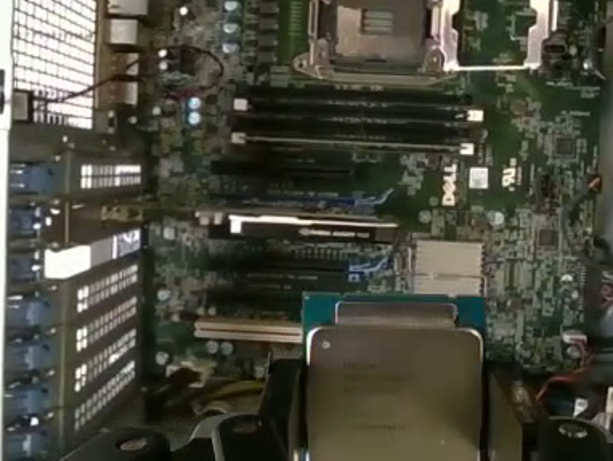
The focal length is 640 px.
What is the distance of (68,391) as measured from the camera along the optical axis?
1.053 ft

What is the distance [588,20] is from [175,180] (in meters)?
0.282

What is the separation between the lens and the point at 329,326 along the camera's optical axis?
159 millimetres

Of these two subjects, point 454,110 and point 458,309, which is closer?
point 458,309

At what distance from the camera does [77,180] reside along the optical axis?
31.7 centimetres

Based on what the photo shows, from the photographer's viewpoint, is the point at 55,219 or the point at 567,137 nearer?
the point at 55,219

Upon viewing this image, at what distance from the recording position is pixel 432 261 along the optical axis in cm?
39.8

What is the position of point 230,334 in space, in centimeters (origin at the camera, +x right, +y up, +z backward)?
(-4.7, -6.5, -40.5)

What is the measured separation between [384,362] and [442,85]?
273 millimetres

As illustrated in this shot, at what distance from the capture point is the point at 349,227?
0.334 meters

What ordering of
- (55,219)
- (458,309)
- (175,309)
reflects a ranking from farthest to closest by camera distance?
(175,309) → (55,219) → (458,309)

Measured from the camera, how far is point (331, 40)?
0.392 meters

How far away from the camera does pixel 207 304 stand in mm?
416

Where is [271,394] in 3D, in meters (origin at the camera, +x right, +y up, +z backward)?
(-0.007, -0.036, -0.143)

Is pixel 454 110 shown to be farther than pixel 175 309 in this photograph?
No

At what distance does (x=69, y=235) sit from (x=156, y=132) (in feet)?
0.384

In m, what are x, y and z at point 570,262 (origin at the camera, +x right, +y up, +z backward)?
(0.169, -0.021, -0.399)

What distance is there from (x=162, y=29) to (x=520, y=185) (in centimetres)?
24.8

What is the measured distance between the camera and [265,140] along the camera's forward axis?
1.291 ft

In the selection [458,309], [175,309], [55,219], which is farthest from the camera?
[175,309]

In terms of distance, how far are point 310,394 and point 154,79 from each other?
29.4 centimetres

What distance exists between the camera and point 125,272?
38.9 centimetres

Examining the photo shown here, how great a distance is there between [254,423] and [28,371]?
0.215 m
